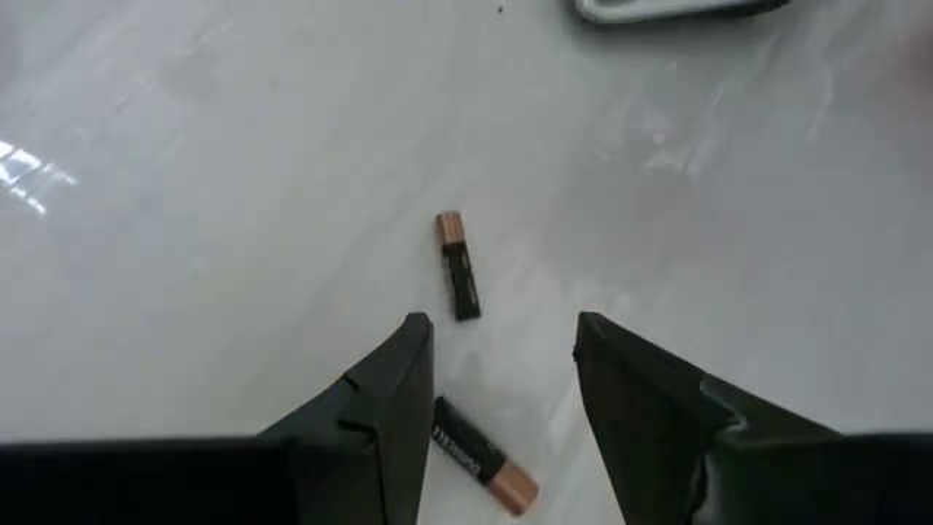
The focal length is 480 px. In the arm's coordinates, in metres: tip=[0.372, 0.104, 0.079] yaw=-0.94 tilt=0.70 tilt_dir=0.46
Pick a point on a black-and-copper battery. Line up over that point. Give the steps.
Black-and-copper battery: at (452, 238)
Where the gripper would land: (463, 376)
Gap right in the image ~ -0.005 m
Gap up in the image ~ 0.054 m
Image right, in the arm's axes = (cos(yaw), sin(yaw)) = (cos(-0.94), sin(-0.94)) = (0.590, -0.808)
Image up, in the arm's axes = (-sin(yaw), cos(yaw)) = (0.808, 0.590)
Move = gap right * image right + gap up * image up = -0.005 * (0.590, -0.808) + 0.054 * (0.808, 0.590) = (0.041, 0.036) m
Target = tip + move = (0.372, 0.104) + (0.041, 0.036) = (0.413, 0.140) m
Length of the move = sqrt(0.041**2 + 0.036**2) = 0.055 m
Lined up before moving (within 0.02 m)? 0.055 >= 0.02, so no
